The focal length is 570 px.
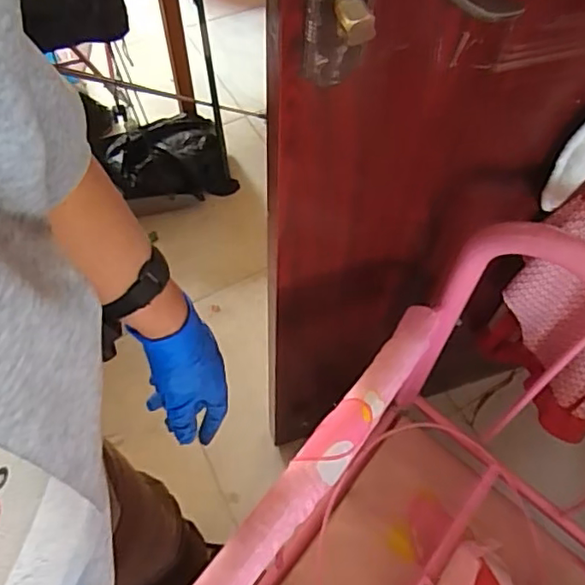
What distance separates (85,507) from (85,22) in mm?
1032

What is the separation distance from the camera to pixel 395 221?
0.638 m

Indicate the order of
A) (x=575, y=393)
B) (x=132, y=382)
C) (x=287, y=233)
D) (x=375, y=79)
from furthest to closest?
(x=132, y=382)
(x=575, y=393)
(x=287, y=233)
(x=375, y=79)

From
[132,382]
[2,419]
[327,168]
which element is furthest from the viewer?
[132,382]

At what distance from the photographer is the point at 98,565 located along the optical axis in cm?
30.4

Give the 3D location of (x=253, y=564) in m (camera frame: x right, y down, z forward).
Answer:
(-0.031, 0.209, 0.512)

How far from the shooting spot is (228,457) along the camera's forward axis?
3.941 feet

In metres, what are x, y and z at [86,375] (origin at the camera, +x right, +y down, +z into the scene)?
(-0.078, 0.029, 0.229)

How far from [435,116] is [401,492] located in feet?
1.930

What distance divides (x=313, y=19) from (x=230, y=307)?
1047 millimetres

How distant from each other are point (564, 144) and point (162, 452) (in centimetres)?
95.0

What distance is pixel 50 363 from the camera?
20.5 centimetres

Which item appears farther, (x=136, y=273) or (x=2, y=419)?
(x=136, y=273)

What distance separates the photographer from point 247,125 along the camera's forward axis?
1558 millimetres

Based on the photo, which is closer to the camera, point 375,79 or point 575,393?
point 375,79

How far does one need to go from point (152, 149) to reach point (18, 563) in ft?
4.134

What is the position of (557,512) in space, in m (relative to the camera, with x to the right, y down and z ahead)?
(0.366, 0.291, 0.861)

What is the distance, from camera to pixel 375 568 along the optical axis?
0.845 metres

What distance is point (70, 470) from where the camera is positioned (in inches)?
8.93

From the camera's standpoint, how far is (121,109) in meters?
1.518

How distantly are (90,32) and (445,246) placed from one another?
0.816 m

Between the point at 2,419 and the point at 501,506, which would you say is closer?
the point at 2,419

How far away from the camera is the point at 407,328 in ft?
2.047
